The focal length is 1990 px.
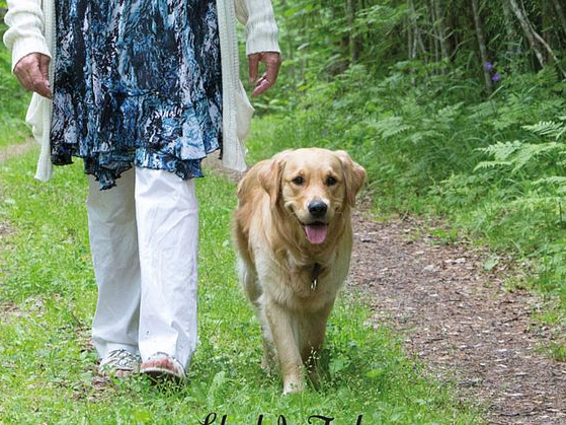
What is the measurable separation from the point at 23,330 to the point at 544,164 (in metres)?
7.10

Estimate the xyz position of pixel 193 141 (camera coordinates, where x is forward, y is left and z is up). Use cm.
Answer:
(776, 35, 28)

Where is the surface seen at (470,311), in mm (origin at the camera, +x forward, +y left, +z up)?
(12081, -1139, -603)

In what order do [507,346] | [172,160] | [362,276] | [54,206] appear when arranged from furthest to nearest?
[54,206] > [362,276] > [507,346] > [172,160]

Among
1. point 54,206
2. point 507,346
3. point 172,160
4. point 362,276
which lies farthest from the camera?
point 54,206

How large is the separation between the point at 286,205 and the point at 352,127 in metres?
14.7

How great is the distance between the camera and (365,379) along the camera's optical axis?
8350 millimetres

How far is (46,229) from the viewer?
49.1 ft

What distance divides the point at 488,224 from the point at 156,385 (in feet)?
26.4

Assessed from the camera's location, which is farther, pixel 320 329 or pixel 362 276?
pixel 362 276

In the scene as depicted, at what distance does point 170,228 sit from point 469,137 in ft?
35.9

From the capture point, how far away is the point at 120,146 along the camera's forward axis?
8.00m

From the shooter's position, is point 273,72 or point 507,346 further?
point 507,346

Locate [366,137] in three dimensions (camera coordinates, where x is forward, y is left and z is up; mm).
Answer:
(21543, -900, 812)

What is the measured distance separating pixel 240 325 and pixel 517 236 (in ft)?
15.0

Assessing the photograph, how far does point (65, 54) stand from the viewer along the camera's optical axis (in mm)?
8105

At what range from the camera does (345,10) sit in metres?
27.5

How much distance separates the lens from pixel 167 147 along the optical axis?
7.68m

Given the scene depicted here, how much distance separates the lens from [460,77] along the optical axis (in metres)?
21.6

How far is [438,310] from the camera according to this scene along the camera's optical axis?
12.1 meters

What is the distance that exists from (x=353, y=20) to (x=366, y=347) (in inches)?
662

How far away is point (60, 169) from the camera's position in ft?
69.4

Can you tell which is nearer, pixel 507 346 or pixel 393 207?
pixel 507 346
